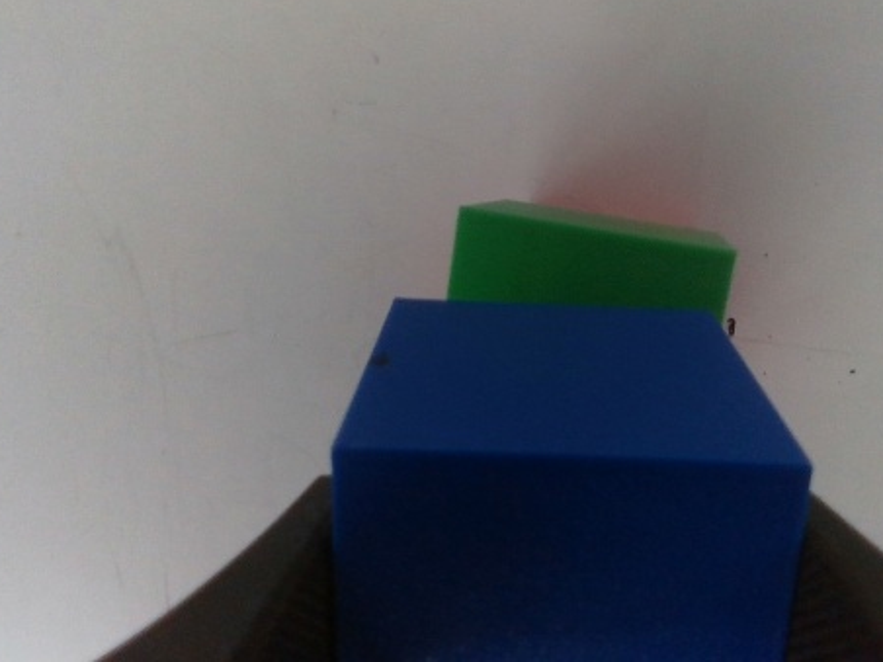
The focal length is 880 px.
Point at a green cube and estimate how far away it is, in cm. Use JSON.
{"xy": [590, 262], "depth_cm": 17.7}
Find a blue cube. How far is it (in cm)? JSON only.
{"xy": [573, 469], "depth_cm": 10.1}
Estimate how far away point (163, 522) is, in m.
0.272
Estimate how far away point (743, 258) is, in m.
0.252
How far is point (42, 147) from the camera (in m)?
0.258
